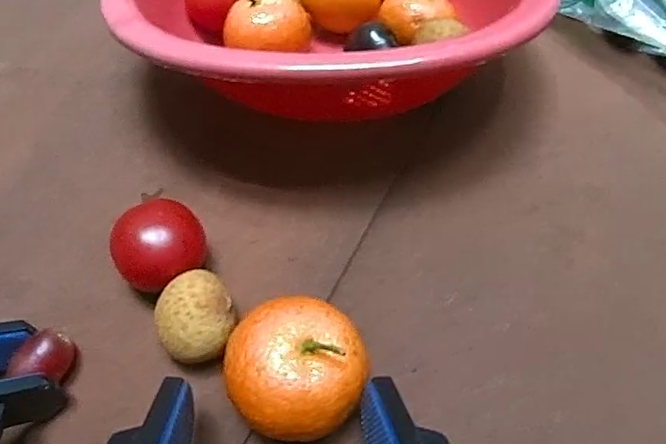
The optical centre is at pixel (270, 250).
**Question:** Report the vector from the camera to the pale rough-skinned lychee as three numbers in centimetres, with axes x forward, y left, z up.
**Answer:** (13.2, 2.3, -1.3)

